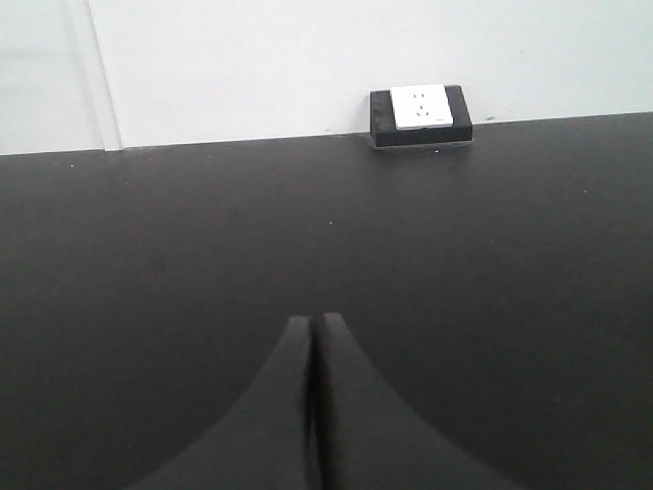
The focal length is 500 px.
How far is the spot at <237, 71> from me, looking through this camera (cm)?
The camera is 80.8 cm from the spot at <237, 71>.

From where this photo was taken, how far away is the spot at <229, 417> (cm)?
The spot at <229, 417> sits about 7.3 cm away.

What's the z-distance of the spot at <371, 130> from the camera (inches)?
Estimated at 31.3 in.

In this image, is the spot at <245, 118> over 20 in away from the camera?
Yes

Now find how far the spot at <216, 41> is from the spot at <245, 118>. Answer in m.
Straight line: 0.129 m.

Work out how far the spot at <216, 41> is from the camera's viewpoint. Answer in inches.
Roughly 31.0 in from the viewpoint.

